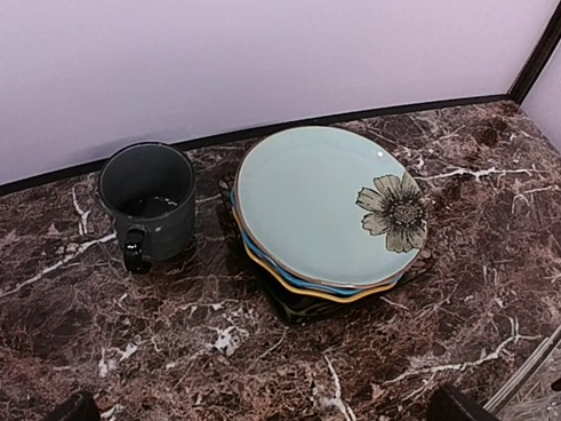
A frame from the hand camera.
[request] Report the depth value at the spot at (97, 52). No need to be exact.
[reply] 36 centimetres
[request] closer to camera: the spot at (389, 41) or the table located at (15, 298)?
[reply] the table located at (15, 298)
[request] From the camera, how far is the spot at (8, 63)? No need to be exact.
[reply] 31 centimetres
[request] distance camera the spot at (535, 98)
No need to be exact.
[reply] 73 centimetres
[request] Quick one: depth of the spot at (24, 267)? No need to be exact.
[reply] 35 centimetres
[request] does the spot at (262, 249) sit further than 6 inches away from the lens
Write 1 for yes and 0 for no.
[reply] 1
